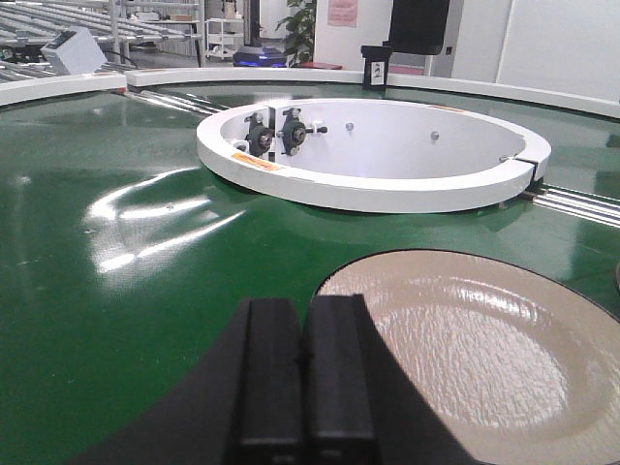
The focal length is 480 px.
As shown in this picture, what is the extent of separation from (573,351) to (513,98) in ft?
4.018

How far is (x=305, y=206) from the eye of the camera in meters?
0.595

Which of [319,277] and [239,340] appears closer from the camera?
[239,340]

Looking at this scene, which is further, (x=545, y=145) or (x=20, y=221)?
(x=545, y=145)

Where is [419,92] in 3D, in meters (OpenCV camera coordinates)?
(0.370, -0.368, 1.455)

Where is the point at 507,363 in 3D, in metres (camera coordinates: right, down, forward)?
(0.138, 0.099, 0.319)

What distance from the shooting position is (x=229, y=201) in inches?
23.68

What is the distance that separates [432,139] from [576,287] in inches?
25.13

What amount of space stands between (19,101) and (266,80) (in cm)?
69.3

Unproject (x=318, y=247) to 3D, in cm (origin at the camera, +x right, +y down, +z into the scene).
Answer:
(2.1, 3.6, 50.0)

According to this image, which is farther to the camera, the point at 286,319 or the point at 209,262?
the point at 209,262

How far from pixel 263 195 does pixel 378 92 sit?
0.901 m

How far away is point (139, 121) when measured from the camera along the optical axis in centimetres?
94.8

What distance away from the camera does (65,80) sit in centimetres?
112.0

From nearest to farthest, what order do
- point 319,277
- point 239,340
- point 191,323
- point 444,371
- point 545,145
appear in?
point 239,340 < point 444,371 < point 191,323 < point 319,277 < point 545,145

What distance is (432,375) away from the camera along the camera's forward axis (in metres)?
0.309

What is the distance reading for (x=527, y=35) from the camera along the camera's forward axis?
2956mm

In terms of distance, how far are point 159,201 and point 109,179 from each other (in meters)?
0.107

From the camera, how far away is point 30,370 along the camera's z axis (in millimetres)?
321

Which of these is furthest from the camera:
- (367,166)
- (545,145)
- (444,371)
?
(367,166)

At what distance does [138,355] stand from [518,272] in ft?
0.964

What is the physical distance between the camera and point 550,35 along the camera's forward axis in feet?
9.492

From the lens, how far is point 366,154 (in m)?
1.098
